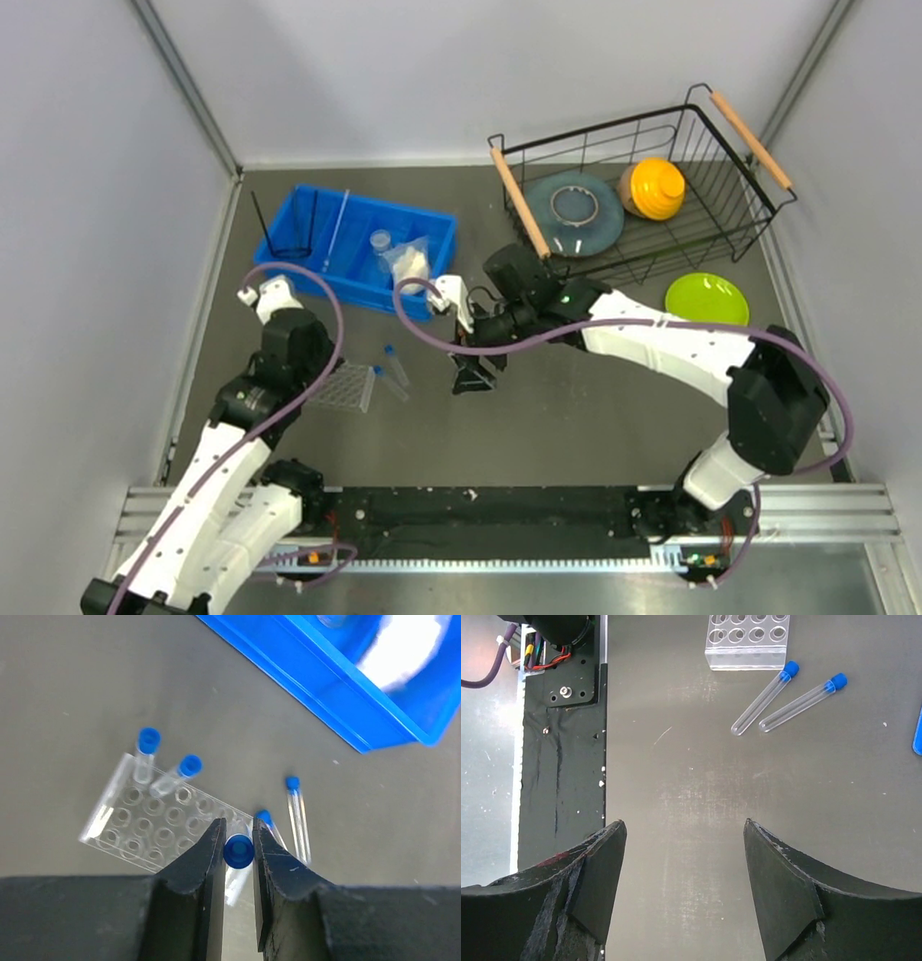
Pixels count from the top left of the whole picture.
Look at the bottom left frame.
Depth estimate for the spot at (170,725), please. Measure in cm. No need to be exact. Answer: I'd estimate 27 centimeters.
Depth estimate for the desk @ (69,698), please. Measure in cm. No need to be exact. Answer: I'd estimate 25 centimeters.
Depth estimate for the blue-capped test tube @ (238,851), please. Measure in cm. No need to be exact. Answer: I'd estimate 12 centimeters.
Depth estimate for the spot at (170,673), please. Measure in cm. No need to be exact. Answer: I'd estimate 27 centimeters.
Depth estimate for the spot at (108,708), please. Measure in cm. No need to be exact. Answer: I'd estimate 26 centimeters.
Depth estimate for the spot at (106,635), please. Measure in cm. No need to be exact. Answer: I'd estimate 26 centimeters.
